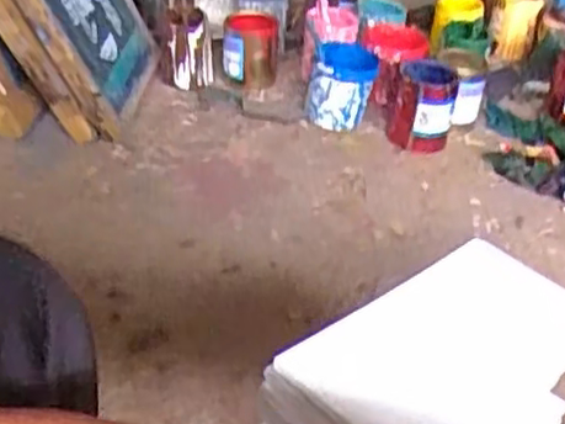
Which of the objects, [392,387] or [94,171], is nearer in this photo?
[392,387]

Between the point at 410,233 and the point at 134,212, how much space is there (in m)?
0.424

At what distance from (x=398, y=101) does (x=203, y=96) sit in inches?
15.16

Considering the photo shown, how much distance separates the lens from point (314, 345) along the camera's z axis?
2.267 feet

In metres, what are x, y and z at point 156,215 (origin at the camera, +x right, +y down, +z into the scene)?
(-0.179, 0.004, 1.193)

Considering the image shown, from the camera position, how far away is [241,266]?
1079 mm

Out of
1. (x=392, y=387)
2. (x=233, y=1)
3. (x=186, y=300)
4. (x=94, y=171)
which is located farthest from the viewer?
(x=233, y=1)

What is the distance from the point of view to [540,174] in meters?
1.395

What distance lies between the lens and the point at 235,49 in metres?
1.546

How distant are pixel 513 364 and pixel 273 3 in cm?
99.6

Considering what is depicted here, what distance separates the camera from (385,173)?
4.426 feet

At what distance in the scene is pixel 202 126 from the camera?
1.458 meters

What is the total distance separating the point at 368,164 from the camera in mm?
1359

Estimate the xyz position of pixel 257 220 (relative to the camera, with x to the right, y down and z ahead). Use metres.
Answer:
(-0.037, 0.012, 1.263)

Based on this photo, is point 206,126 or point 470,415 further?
point 206,126

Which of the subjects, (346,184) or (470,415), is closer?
(470,415)

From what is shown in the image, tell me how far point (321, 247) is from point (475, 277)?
1.748ft

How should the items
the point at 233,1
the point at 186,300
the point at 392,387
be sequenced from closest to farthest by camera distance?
the point at 392,387
the point at 186,300
the point at 233,1

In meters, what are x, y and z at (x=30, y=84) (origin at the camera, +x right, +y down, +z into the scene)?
(-0.398, -0.201, 1.312)

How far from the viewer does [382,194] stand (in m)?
1.326

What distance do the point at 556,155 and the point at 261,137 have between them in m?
0.521

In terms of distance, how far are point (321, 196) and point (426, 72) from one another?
0.339 metres

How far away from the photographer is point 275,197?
4.243ft
